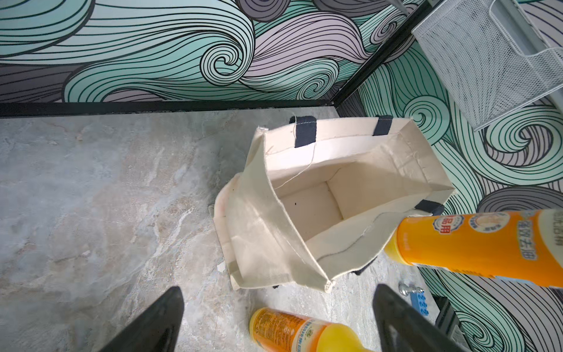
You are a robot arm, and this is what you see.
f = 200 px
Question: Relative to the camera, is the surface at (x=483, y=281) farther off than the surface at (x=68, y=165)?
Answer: yep

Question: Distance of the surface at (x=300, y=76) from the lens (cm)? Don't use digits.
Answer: fifty-eight centimetres

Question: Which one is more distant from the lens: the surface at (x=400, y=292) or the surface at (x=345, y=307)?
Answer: the surface at (x=400, y=292)

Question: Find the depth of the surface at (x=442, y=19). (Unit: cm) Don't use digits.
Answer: forty-seven centimetres

